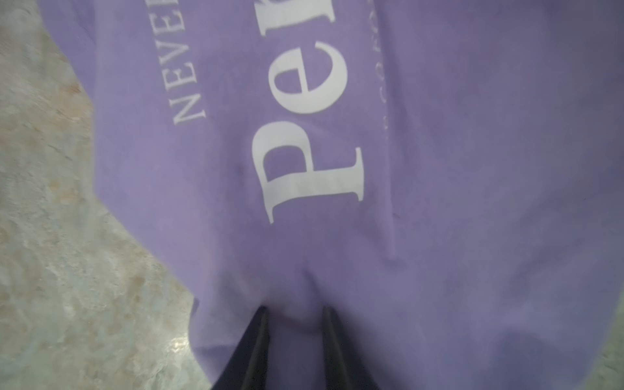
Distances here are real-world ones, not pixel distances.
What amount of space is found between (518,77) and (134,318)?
0.24 metres

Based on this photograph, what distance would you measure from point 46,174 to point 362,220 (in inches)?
7.84

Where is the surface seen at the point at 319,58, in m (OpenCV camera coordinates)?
(0.009, -0.050, 0.086)

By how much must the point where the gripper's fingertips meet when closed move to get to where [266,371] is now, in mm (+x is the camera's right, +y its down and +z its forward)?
(-11, 16, -7)

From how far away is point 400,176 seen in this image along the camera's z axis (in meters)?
0.10

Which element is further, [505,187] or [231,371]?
[505,187]

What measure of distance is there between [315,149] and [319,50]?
3.7 cm

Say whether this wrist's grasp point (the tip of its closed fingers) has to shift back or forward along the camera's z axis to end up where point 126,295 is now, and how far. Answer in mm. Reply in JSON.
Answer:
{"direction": "forward", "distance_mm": 49}

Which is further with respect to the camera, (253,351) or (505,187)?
(505,187)

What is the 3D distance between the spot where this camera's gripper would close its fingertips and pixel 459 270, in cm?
7.5

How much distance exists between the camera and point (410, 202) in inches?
3.76

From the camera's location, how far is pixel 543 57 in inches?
3.54

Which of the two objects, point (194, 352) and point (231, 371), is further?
point (194, 352)

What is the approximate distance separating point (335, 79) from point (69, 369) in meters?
0.24

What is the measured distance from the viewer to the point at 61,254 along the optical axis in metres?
0.14

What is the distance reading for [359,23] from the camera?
3.39 inches

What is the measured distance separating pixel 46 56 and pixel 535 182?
0.898 feet

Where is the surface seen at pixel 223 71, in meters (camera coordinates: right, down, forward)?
(-0.029, -0.045, 0.087)

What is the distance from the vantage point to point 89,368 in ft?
0.49

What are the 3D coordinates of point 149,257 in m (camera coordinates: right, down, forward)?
(-0.095, 0.038, 0.141)

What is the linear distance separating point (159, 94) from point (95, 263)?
0.12 meters

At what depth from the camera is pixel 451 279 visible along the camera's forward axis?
0.10m

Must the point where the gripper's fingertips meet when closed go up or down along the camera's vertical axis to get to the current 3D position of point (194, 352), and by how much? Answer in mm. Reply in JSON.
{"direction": "down", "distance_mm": 19}

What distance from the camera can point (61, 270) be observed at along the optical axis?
0.15 metres

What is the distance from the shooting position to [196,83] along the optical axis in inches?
3.41
